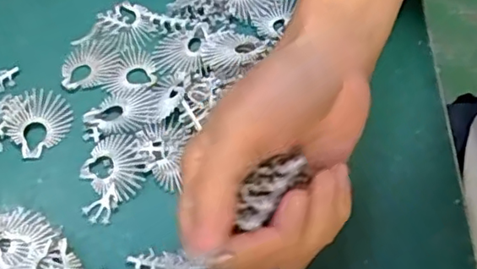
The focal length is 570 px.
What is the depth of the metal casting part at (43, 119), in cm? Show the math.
Edge pixels: (11, 141), (64, 98)
Physical size ≈ 4.5 cm
Apparent size = √((64 - 11)² + (141 - 98)²) = 68 px
Distance = focal length × physical size / apparent size = 570 × 4.5 / 68 = 37.7 cm
